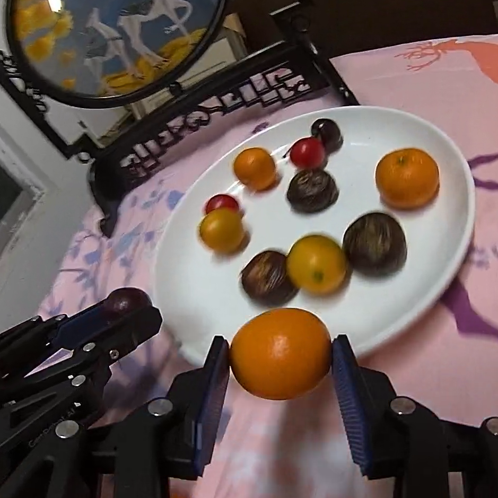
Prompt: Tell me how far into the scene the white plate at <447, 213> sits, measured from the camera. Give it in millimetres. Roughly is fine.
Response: Around 190 mm.

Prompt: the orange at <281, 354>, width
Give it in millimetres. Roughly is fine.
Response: Probably around 37 mm.

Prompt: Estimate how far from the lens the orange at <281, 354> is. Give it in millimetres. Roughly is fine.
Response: Approximately 110 mm.

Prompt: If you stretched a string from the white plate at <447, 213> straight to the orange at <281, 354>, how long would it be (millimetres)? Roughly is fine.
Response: roughly 147 mm

